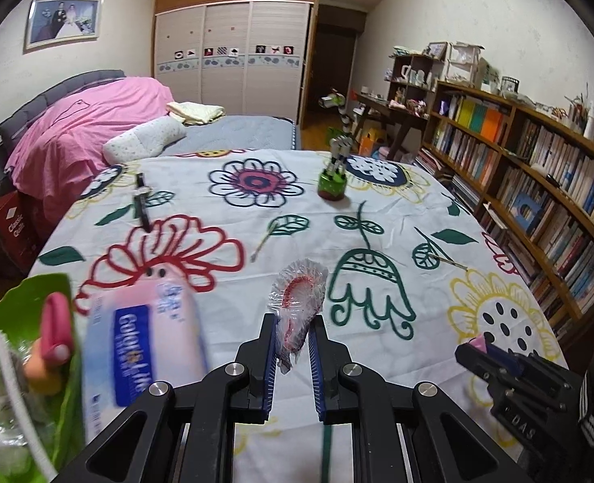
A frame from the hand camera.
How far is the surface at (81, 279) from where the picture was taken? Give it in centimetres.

approx. 20.2cm

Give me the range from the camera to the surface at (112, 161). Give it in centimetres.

approx. 105.4cm

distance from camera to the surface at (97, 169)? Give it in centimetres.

approx. 96.3cm

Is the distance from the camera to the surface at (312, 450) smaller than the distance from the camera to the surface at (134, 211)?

yes

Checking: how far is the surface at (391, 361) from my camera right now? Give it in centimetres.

approx. 19.2cm

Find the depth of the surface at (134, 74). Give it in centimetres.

approx. 226.8cm

